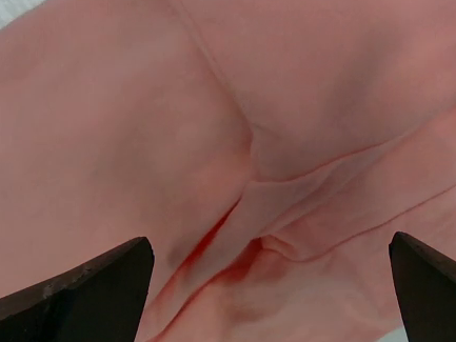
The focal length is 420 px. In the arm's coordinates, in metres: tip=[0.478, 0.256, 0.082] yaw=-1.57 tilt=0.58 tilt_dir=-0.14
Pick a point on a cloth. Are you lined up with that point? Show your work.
Cloth: at (265, 102)
Where the gripper would land: (267, 220)
Gap right in the image ≈ 0.000 m
Gap up in the image ≈ 0.047 m
Image right, in the arm's axes = (cos(yaw), sin(yaw)) = (cos(-1.57), sin(-1.57)) = (0.001, -1.000)
Image up, in the arm's axes = (-sin(yaw), cos(yaw)) = (1.000, 0.001)
Move = gap right * image right + gap up * image up = 0.000 * (0.001, -1.000) + 0.047 * (1.000, 0.001) = (0.047, 0.000) m
Goal = tip + move = (0.478, 0.256) + (0.047, 0.000) = (0.525, 0.256) m
Distance to move = sqrt(0.047^2 + 0.000^2) = 0.047 m
Lined up (within 0.02 m)? 0.047 >= 0.02, so no
